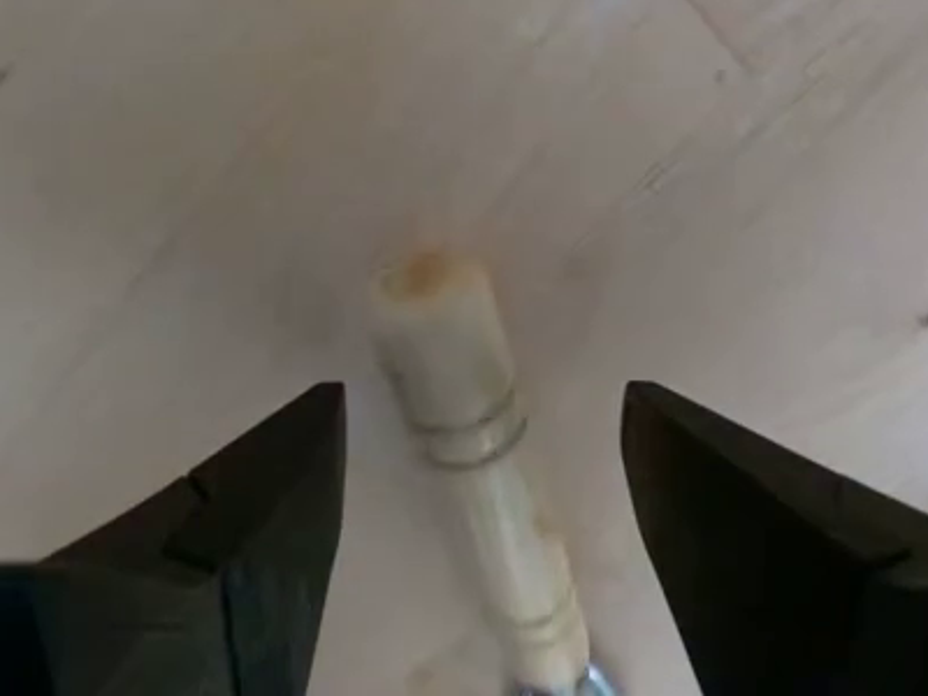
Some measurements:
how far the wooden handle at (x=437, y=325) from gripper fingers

Approx. 0.014 m.

